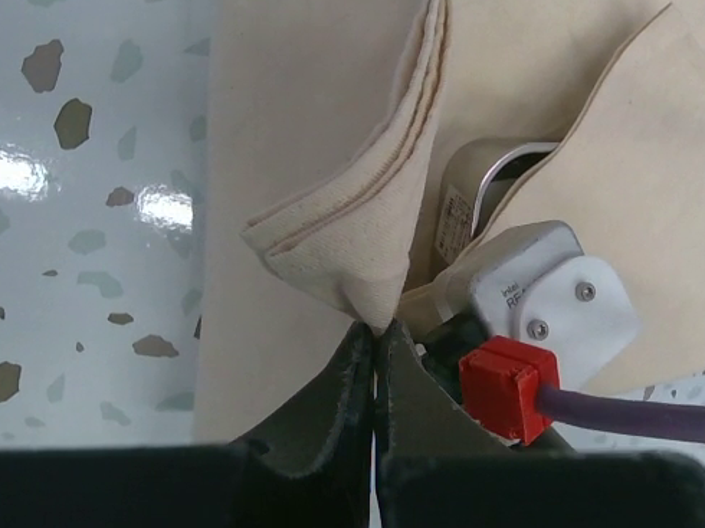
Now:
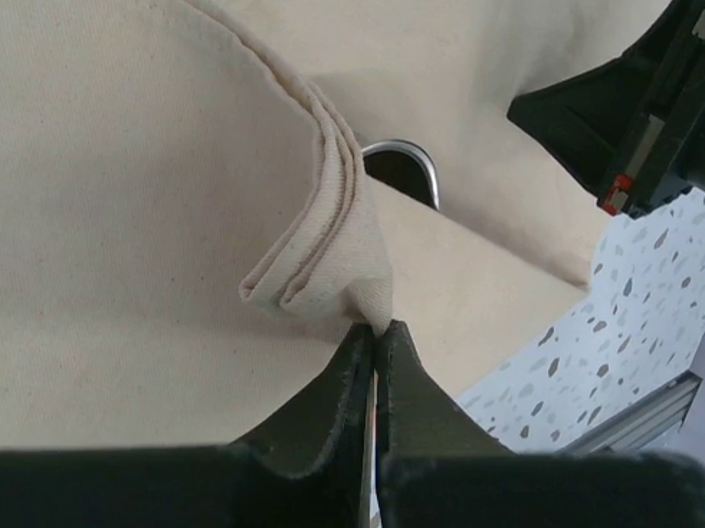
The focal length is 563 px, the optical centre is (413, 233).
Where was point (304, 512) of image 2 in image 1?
on the gripper
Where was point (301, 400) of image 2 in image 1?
on the gripper
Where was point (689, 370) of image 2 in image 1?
out of view
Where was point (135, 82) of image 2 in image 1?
[689, 58]
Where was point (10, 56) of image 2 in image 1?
[653, 22]
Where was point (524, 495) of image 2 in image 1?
on the gripper
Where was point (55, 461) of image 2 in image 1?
on the gripper
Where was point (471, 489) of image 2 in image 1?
on the gripper
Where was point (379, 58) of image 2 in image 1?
out of view
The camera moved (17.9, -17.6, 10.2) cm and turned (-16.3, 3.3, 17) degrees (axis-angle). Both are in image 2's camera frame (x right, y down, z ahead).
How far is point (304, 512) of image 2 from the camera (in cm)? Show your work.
Same point in image 1: it moves with the camera, so can't triangulate
Estimated depth ≈ 4.7 cm
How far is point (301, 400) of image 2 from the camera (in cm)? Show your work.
Same point in image 1: it moves with the camera, so can't triangulate
Estimated depth ≈ 9.1 cm
